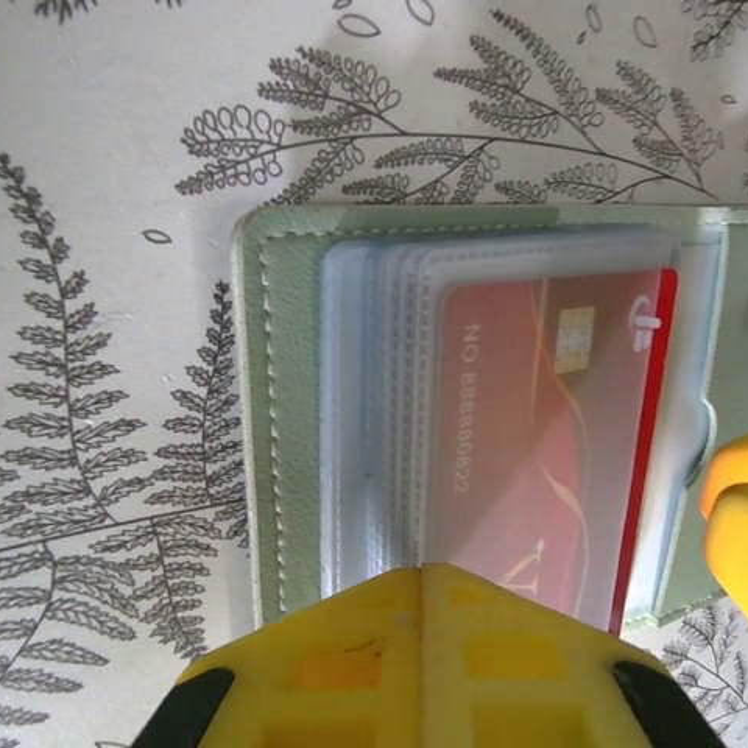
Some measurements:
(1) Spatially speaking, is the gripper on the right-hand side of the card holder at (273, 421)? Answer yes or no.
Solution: Yes
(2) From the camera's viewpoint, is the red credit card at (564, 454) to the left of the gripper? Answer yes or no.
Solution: No
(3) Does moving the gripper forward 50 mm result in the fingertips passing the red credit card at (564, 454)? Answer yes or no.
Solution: Yes
